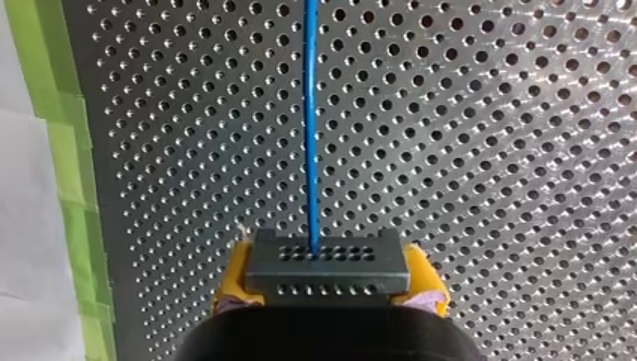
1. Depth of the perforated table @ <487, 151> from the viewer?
34.5 cm
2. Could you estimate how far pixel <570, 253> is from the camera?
37.3 cm
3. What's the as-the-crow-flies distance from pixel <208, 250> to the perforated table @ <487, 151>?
26.8 cm
